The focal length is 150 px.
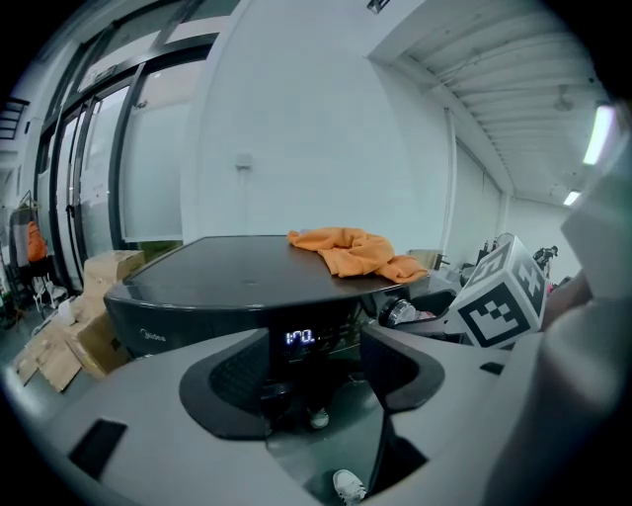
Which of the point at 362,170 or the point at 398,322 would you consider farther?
the point at 362,170

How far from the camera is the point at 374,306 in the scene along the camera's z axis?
0.690 feet

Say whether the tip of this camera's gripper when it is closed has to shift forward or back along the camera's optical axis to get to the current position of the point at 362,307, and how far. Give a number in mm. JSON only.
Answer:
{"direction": "forward", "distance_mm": 92}

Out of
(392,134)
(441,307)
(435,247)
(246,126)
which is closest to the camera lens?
(441,307)

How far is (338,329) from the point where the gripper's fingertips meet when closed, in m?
0.102

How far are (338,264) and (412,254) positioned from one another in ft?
4.536

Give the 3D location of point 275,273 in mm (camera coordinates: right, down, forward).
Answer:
(-67, 31, 247)

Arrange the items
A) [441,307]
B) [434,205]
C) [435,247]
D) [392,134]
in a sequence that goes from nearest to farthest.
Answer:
[441,307] → [392,134] → [434,205] → [435,247]

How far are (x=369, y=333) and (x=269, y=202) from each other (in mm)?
896

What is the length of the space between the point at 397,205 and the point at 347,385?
126.1 cm

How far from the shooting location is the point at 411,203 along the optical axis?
1137 mm

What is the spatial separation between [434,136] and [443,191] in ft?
1.904

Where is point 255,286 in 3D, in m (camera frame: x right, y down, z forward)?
(-0.083, 0.044, 0.199)

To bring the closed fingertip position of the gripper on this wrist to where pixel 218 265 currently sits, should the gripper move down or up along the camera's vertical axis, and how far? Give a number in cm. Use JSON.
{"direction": "up", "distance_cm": 3.3}

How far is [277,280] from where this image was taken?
0.732ft

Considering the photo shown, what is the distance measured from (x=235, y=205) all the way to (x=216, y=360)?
914 mm

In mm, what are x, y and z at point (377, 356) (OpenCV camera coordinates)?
(33, 53, 66)

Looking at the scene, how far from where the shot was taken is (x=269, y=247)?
42.0cm

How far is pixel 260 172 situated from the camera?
77.7 centimetres

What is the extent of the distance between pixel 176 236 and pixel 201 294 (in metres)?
1.286

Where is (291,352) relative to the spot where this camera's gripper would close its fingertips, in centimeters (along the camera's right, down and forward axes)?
(-3.9, 7.8, 7.0)

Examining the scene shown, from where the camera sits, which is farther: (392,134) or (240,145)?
(392,134)

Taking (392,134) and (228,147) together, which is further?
(392,134)

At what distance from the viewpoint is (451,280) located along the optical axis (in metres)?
1.273

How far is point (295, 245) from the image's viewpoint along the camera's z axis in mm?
441

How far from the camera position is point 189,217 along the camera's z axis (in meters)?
0.715

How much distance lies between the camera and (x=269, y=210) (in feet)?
2.794
